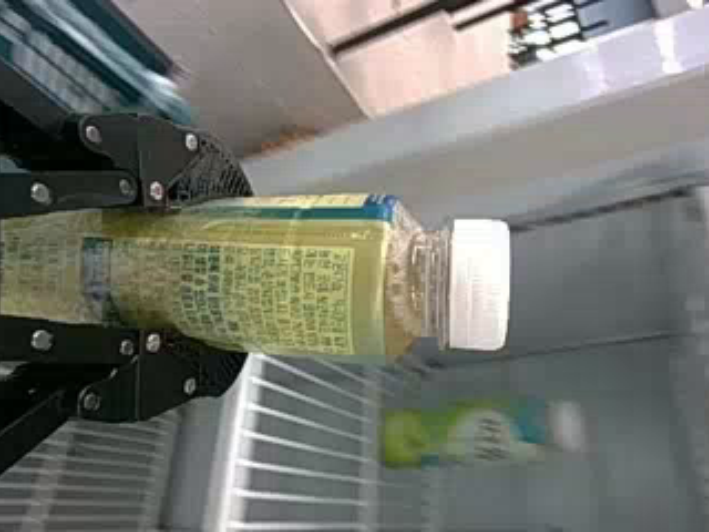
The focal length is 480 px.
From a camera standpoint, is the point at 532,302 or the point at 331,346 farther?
the point at 532,302

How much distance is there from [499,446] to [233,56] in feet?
2.636

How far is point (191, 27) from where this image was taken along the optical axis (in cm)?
84.6

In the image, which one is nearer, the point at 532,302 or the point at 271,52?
the point at 532,302

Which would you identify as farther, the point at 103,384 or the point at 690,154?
the point at 690,154

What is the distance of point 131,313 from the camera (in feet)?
0.514

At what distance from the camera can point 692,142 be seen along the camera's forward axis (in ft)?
0.788

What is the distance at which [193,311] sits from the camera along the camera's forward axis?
0.487ft

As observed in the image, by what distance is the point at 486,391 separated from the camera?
1.898 ft

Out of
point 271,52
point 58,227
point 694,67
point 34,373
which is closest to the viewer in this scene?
point 34,373

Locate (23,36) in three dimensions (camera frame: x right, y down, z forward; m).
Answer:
(-0.123, -0.086, 0.191)

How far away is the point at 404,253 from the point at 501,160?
6.09 inches

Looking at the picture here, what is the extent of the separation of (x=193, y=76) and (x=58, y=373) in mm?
921

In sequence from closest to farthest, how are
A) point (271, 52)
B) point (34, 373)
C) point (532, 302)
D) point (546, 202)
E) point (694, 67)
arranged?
point (34, 373) → point (694, 67) → point (546, 202) → point (532, 302) → point (271, 52)

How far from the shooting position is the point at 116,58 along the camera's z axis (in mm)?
209

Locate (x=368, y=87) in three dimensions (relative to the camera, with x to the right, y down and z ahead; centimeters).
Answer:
(3.3, -38.0, 102.3)

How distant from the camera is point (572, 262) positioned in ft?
1.162

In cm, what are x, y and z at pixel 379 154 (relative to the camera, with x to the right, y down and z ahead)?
(1.6, -6.5, 28.2)

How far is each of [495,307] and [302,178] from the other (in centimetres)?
20.0

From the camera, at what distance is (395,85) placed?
1.135 metres

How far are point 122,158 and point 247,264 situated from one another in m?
0.042

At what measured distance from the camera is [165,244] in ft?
0.495

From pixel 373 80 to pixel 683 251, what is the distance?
0.844 metres
